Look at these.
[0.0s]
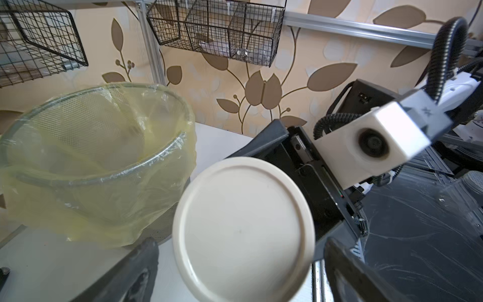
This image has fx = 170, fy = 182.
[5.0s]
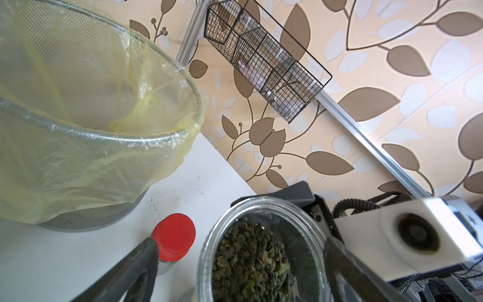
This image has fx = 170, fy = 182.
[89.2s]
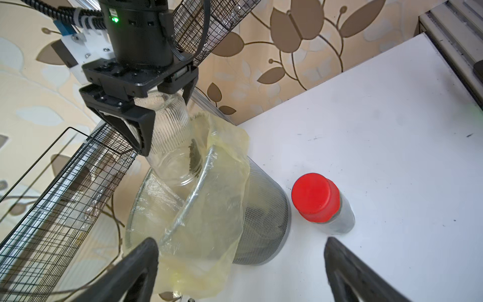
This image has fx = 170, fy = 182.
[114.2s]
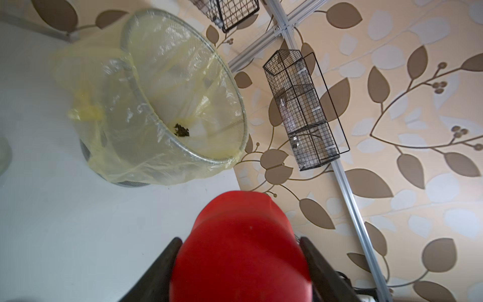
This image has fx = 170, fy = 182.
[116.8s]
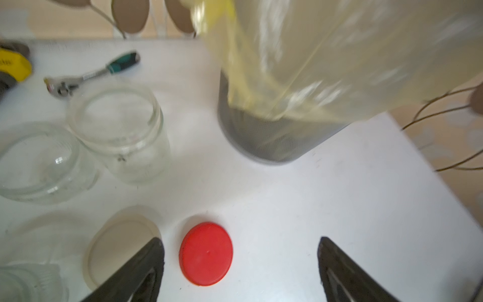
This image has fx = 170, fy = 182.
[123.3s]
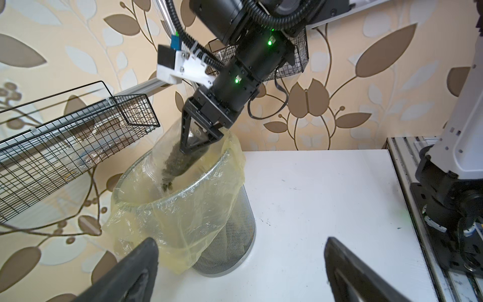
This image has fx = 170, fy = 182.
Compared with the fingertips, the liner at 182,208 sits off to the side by 0.090 metres left.
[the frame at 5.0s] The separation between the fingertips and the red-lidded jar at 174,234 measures 0.237 metres.
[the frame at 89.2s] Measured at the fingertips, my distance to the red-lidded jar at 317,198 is 0.198 metres.
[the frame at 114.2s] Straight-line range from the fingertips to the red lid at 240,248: 0.025 metres.
